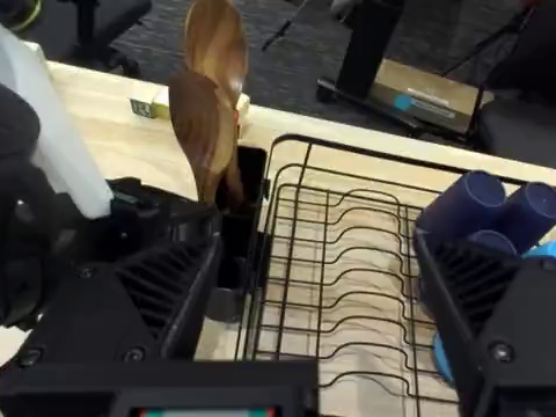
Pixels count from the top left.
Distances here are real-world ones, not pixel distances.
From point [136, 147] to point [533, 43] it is 119.6 centimetres.
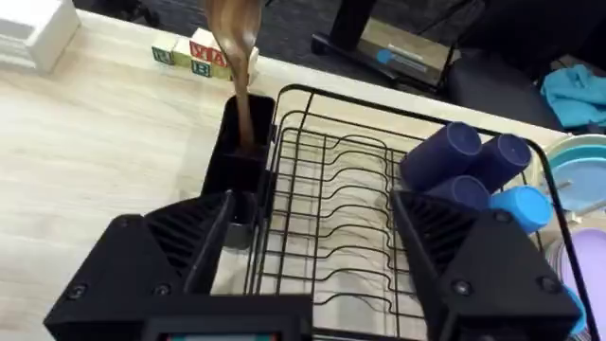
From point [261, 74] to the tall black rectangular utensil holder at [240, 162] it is 25.0 centimetres.
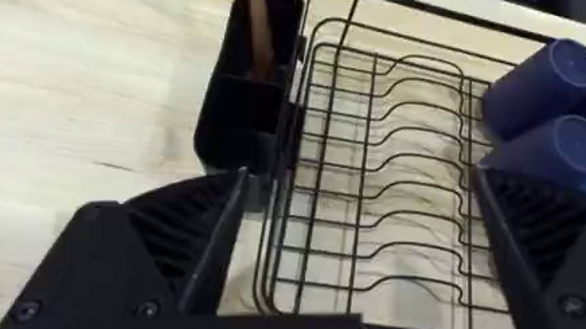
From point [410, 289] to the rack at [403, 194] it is 9.1 centimetres.
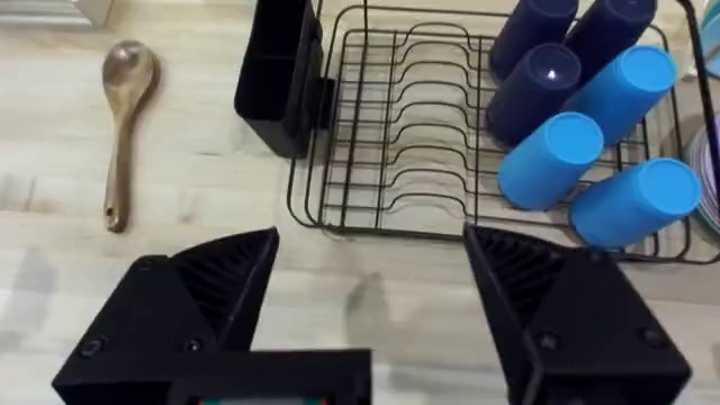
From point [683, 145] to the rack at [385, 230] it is 36.8 centimetres.
